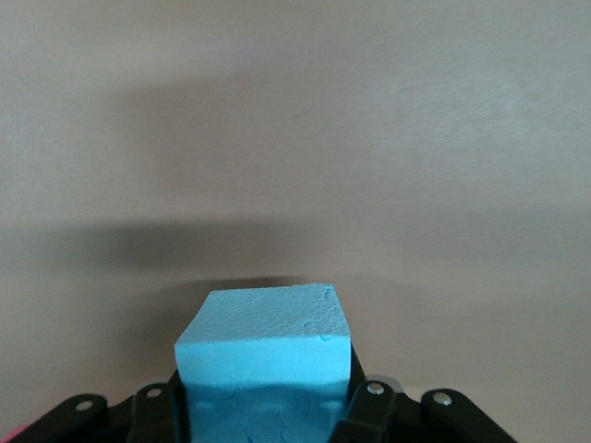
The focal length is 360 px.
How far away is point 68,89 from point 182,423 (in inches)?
8.09

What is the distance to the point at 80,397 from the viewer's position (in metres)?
0.106

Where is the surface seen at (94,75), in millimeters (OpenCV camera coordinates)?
(-123, -90, 214)

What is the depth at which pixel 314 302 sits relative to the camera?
0.475ft

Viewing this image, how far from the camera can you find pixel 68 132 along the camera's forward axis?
8.63 inches

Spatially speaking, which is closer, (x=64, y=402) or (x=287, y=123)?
(x=64, y=402)

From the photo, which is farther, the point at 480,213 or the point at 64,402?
the point at 480,213

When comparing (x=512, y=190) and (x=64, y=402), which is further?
(x=512, y=190)

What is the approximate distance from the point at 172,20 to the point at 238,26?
4.0 centimetres

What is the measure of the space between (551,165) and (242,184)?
0.183 metres

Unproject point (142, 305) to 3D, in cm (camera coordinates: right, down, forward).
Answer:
(-10.0, 5.3, 22.9)

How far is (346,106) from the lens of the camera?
210 millimetres

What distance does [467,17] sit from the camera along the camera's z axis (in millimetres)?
201

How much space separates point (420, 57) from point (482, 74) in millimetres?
37

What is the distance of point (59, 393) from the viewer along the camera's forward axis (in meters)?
0.241

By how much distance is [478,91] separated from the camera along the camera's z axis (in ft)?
0.673

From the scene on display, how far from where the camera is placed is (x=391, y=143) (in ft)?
0.692

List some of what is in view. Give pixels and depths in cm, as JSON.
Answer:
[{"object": "light blue block", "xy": [263, 365], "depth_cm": 11.7}]
